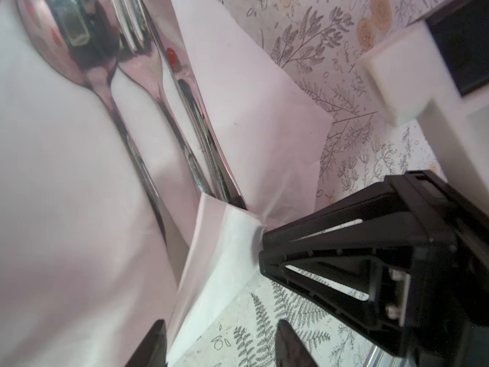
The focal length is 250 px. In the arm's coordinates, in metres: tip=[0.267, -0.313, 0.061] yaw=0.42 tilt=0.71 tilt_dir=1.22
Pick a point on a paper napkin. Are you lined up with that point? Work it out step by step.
Paper napkin: pixel (9, 206)
Going straight down, the gripper lands at: (175, 293)
Error right in the picture ~ -0.069 m
Error up in the picture ~ 0.045 m
Picture right, in the arm's axes = (cos(yaw), sin(yaw)) = (cos(0.42), sin(0.42)) = (0.913, 0.408)
Picture up, in the arm's axes = (-sin(yaw), cos(yaw)) = (-0.408, 0.913)
Move = error right * picture right + error up * picture up = -0.069 * (0.913, 0.408) + 0.045 * (-0.408, 0.913) = (-0.081, 0.013) m
Target = tip + move = (0.267, -0.313) + (-0.081, 0.013) = (0.186, -0.300) m
Length of the move = sqrt((-0.081)**2 + 0.013**2) = 0.082 m
Lined up (within 0.02 m)? 0.082 >= 0.02, so no
